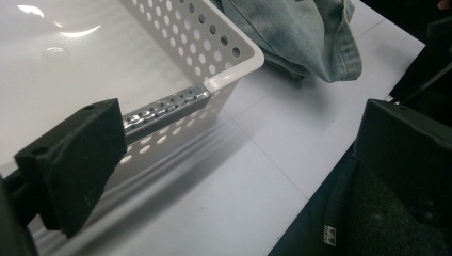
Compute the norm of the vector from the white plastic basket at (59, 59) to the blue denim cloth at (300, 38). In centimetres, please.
23.6
